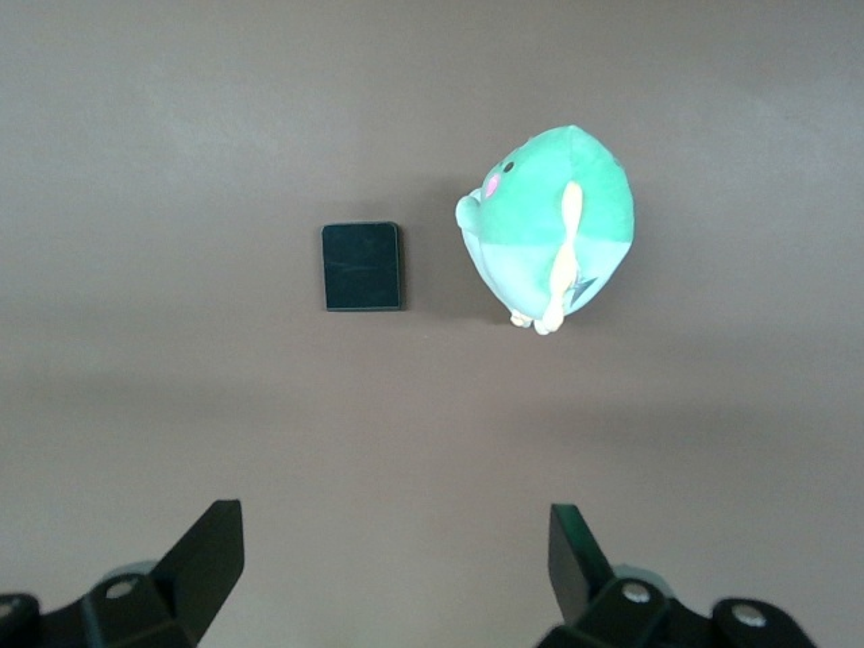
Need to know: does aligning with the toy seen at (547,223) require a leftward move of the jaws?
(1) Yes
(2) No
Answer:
2
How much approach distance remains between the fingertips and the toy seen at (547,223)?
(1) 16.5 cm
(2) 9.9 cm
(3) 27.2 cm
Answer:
1
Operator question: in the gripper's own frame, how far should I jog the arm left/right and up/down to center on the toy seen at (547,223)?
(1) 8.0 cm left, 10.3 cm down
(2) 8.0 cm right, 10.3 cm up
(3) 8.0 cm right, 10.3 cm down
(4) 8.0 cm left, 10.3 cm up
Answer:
2
